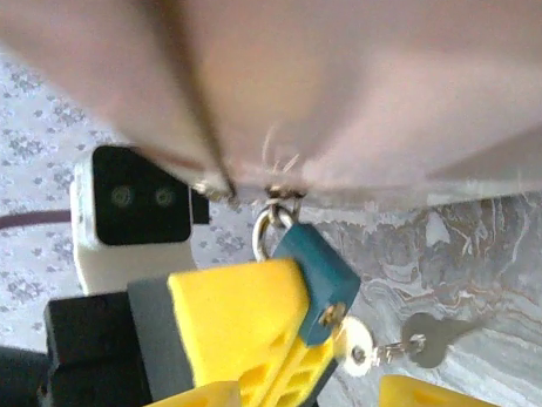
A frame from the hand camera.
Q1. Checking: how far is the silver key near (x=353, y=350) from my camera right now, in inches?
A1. Approximately 4.3 inches.

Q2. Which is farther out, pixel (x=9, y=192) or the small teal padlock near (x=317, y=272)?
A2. Pixel (x=9, y=192).

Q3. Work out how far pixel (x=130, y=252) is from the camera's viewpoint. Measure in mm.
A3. Approximately 180 millimetres.

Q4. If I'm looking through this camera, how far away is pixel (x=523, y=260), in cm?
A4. Approximately 16.7 centimetres.

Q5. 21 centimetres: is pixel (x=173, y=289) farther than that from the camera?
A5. No.

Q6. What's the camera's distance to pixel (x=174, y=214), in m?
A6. Approximately 0.190 metres.

